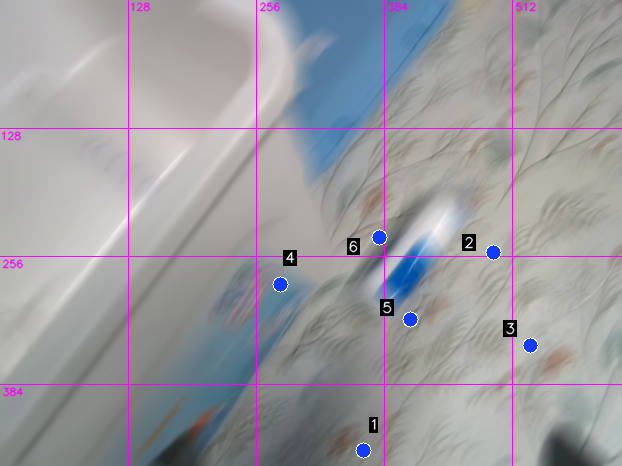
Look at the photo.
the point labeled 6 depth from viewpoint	11 inches
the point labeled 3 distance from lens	9 inches
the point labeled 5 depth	10 inches
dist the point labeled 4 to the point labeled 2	6 inches
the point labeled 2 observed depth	10 inches
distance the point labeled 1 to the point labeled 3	5 inches
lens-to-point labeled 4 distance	9 inches
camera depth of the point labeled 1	9 inches
